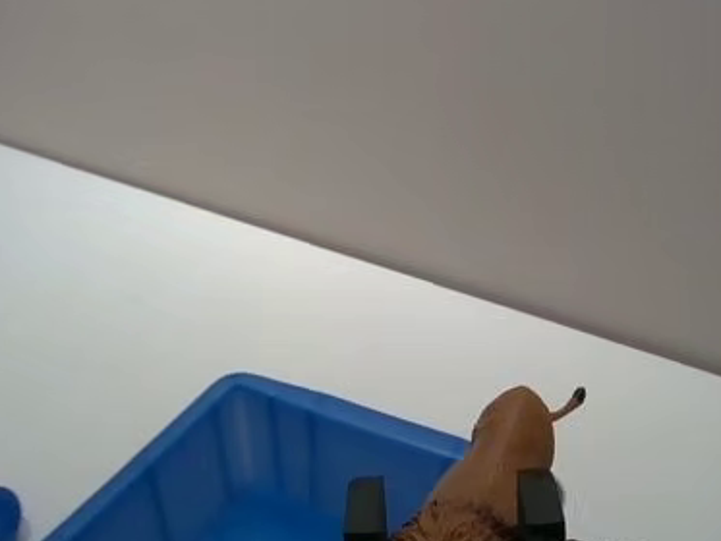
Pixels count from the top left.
distance from camera to pixel column 493, row 138?
Answer:
51.2 cm
distance from camera to the brown lion at column 507, row 443?
Answer:
18.4 cm
distance from camera to pixel column 611, row 422?
Answer:
45.2 cm
distance from camera to pixel column 665, row 493?
Answer:
40.2 cm
distance from camera to pixel column 103, row 532?
Answer:
31.5 cm
distance from camera to pixel column 55, row 310?
Answer:
55.9 cm
Determine whether pixel column 128, row 453 is positioned at a distance of less than 26 cm from the camera.
Answer:
no
